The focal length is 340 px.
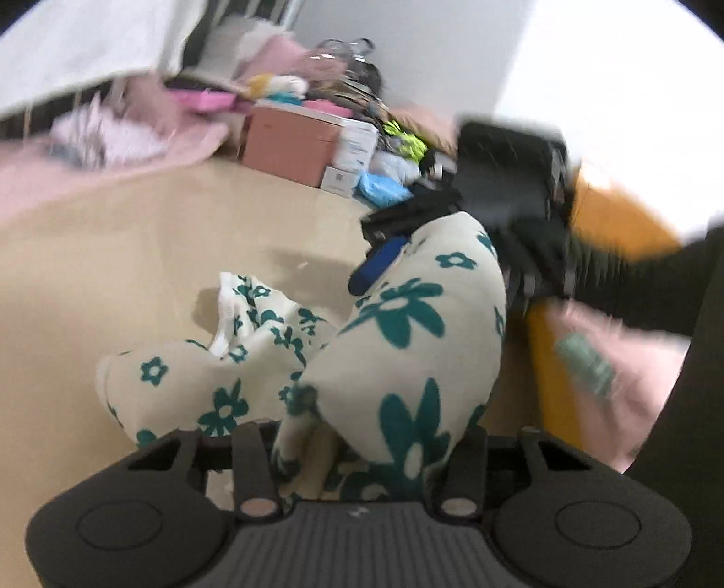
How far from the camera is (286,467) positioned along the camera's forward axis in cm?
6.8

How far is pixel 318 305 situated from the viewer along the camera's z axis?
1.012 feet

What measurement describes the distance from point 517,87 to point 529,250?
1.184 metres

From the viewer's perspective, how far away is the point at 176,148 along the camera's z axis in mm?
568

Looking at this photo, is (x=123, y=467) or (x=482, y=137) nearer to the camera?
(x=123, y=467)

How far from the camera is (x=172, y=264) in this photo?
10.69 inches

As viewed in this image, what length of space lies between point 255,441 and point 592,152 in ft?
5.487

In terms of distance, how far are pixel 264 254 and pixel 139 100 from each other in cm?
58.4

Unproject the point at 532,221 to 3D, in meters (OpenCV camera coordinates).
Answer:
(0.137, -0.061, 0.246)

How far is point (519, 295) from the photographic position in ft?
0.674

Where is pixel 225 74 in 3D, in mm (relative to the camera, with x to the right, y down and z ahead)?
(-349, -581, 694)

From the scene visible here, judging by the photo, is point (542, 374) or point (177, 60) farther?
point (542, 374)

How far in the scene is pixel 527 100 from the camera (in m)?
1.029

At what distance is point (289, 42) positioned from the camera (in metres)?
0.654

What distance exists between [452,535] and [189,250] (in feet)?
1.075

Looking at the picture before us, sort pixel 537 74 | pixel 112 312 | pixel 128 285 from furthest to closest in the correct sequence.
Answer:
pixel 537 74, pixel 128 285, pixel 112 312

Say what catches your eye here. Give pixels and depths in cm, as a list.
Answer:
- white carton (354, 148): 59.6 cm
- pink cardboard box (287, 148): 60.4 cm

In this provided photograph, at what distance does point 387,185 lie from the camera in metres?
0.671
